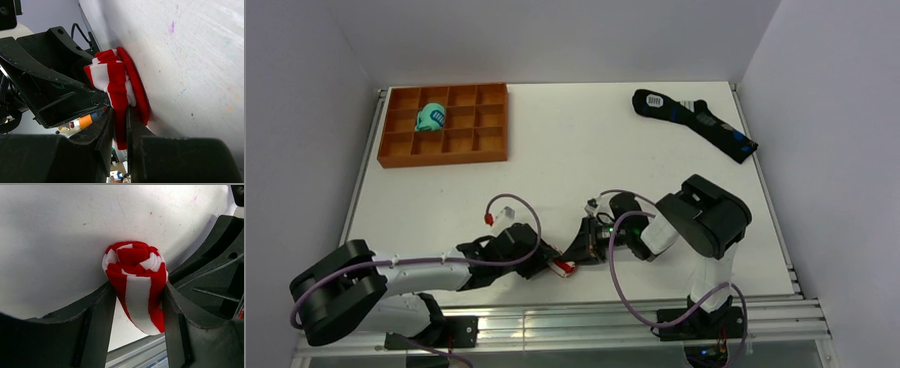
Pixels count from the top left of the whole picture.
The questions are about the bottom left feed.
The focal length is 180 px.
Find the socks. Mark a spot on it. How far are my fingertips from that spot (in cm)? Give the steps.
Where the fingertips would meet: at (138, 283), depth ≈ 14.9 cm
Socks: at (134, 270), depth ≈ 12.5 cm
Ahead = object depth - fingertip depth = 12.5 - 14.9 = -2.4 cm
Right of the fingertips ≈ -0.2 cm
Down from the fingertips ≈ -1.2 cm
Total distance = √(ahead² + right² + down²) = √((-2.4)² + (-0.2)² + (-1.2)²) = 2.7 cm
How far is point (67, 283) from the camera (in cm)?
12.4
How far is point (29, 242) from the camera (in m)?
0.096
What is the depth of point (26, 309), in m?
0.112
